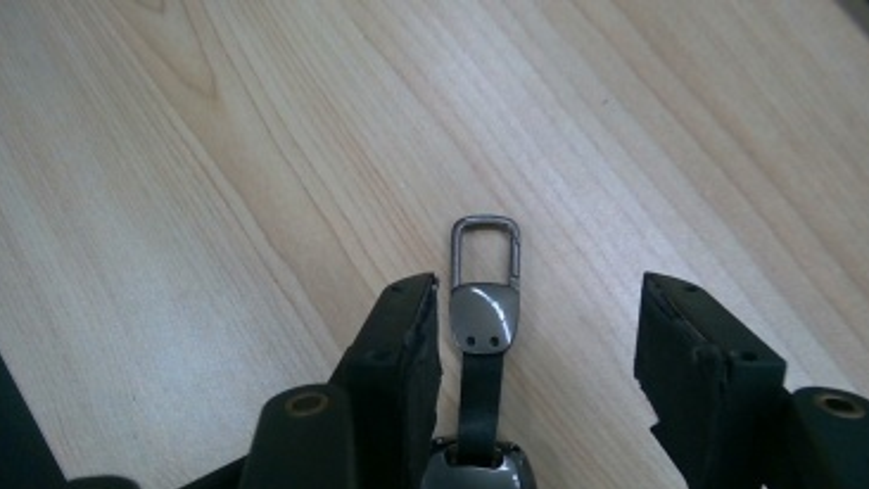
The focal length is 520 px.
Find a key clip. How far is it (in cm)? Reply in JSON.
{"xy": [483, 302], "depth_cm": 15.0}
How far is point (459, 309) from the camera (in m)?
0.150
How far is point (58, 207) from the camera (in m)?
0.168
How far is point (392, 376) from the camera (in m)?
0.072
